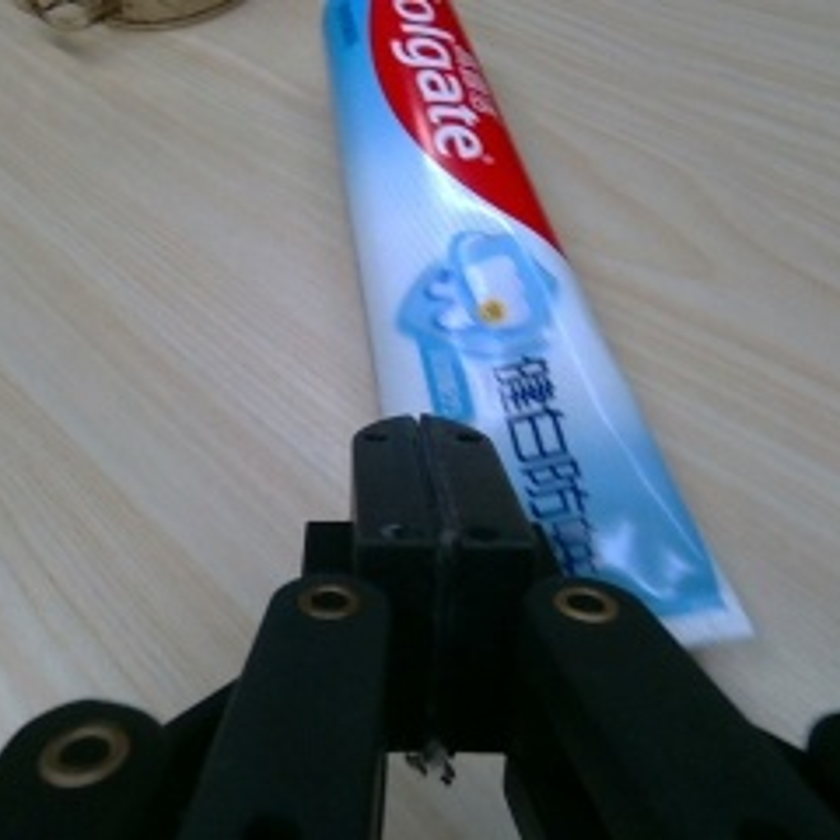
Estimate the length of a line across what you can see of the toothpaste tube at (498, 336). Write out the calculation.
True size ≈ 4.4 cm
Edge pixels: (383, 392), (582, 296)
Apparent size = √((582 − 383)² + (392 − 296)²) = 221 px
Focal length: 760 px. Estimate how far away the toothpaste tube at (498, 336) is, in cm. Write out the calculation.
Distance from the camera = focal length × true size ÷ apparent size = 760 × 4.4 ÷ 221 = 15.1 cm
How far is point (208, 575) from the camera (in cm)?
15.2
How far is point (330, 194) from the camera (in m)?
0.209
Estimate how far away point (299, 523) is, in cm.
15.6
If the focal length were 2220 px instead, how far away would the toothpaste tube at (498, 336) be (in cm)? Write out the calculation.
Distance from the camera = focal length × true size ÷ apparent size = 2220 × 4.4 ÷ 221 = 44.2 cm
